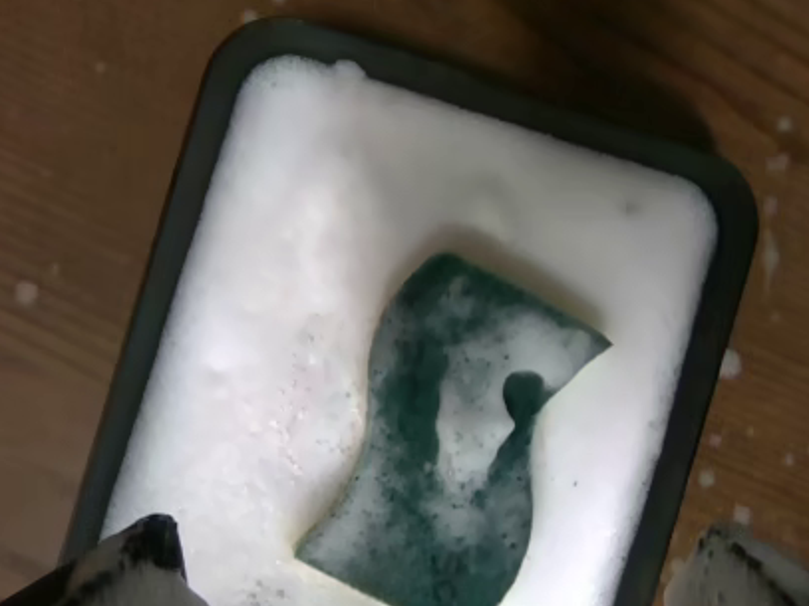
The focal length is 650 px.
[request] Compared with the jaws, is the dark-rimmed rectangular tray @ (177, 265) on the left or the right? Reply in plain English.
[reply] In this image, the dark-rimmed rectangular tray @ (177, 265) sits on the gripper's left.
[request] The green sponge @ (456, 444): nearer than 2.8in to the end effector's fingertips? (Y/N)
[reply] N
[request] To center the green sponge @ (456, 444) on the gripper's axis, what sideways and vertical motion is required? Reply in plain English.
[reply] In the gripper frame, pointing the fingers straight at the green sponge @ (456, 444) calls for a shift of 0.2in to the right and 2.2in down.
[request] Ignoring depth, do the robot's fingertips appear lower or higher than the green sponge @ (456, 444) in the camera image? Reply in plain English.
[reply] The robot's fingertips are lower in the camera image.
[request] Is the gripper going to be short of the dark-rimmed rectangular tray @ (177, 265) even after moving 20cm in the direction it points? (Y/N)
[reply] N
